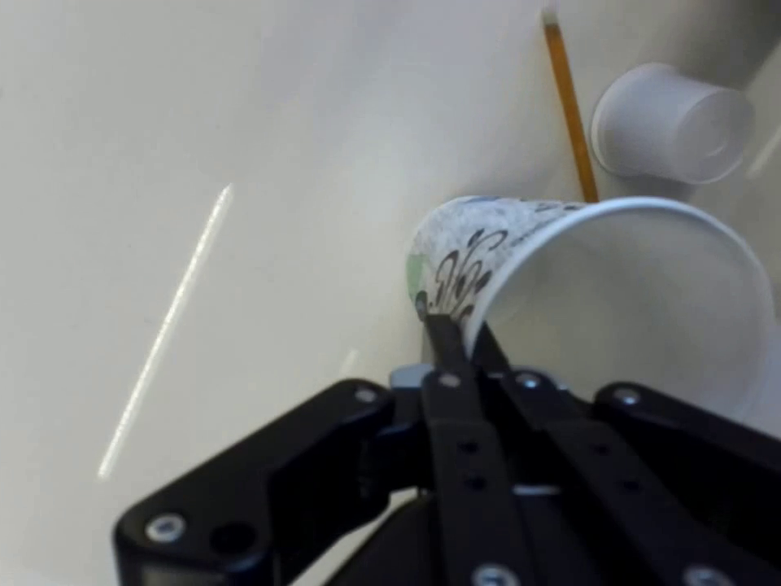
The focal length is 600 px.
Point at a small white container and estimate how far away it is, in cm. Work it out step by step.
Location: (672, 121)
Opposite edges: (597, 105), (742, 156)
Span in the image = sqrt((742 - 597)^2 + (156 - 105)^2) = 154 px
True span: about 6.0 cm
Depth = focal length * true span / span in the image = 600 * 6.0 / 154 = 23.4 cm
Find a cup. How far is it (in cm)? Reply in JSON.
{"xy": [481, 260], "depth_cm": 17.3}
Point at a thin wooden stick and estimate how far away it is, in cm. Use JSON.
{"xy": [572, 114], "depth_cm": 26.2}
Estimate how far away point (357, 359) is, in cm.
29.7
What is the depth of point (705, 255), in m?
0.177
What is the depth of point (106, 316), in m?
0.267
